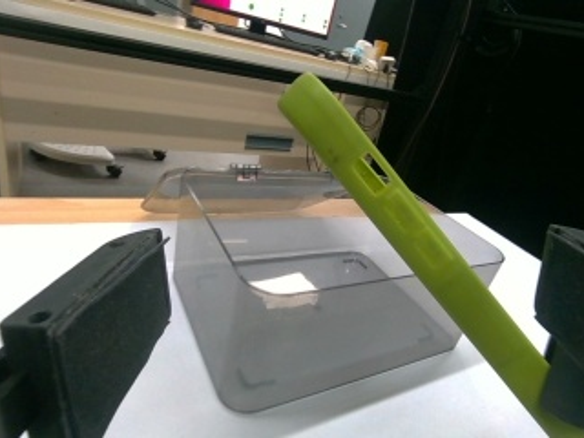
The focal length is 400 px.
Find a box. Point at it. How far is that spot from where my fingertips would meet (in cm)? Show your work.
Where the fingertips would meet: pixel (347, 241), depth ~ 11.2 cm
Box: pixel (314, 314), depth ~ 22.5 cm
Ahead = object depth - fingertip depth = 22.5 - 11.2 = 11.3 cm
Right of the fingertips ~ -0.8 cm
Down from the fingertips ~ 4.8 cm
Distance = sqrt(ahead**2 + right**2 + down**2) = sqrt(11.3**2 + (-0.8)**2 + 4.8**2) = 12.3 cm
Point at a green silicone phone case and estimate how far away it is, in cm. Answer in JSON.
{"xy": [316, 114], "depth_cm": 11.1}
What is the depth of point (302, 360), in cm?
24.4
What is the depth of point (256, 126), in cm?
157.4
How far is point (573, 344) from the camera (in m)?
0.084
